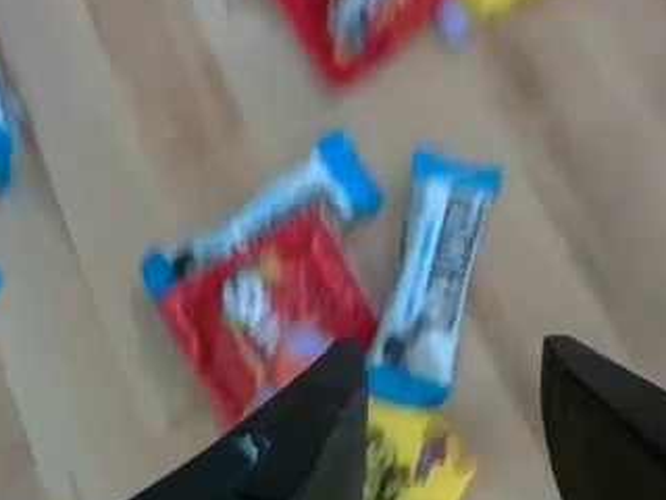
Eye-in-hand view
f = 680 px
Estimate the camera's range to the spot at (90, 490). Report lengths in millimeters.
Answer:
266 mm
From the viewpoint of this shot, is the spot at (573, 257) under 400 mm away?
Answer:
yes
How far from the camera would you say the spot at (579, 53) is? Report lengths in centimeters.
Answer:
24.9 cm
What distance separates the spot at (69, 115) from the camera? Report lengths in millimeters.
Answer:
303 mm
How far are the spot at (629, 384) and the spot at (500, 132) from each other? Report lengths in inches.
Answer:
7.1 in
